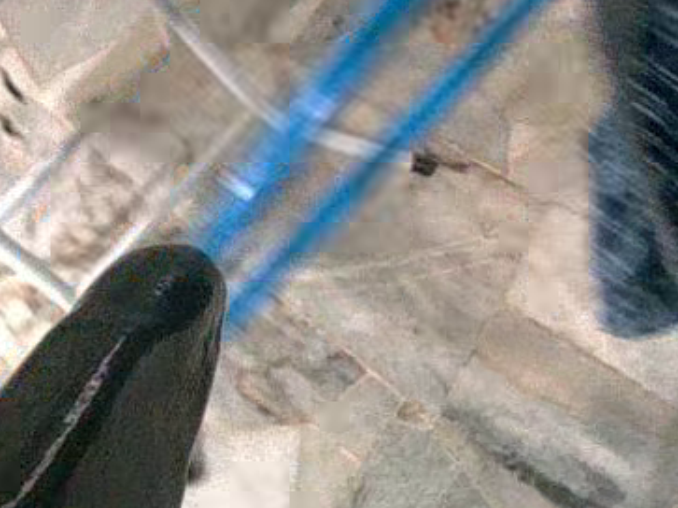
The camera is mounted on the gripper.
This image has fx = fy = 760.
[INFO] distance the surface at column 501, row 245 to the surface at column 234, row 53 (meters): 0.59
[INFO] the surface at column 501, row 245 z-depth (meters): 0.94
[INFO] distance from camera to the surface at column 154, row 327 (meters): 0.08
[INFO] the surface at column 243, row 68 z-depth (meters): 1.25
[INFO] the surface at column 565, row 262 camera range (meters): 0.90
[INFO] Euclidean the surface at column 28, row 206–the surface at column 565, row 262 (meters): 0.83
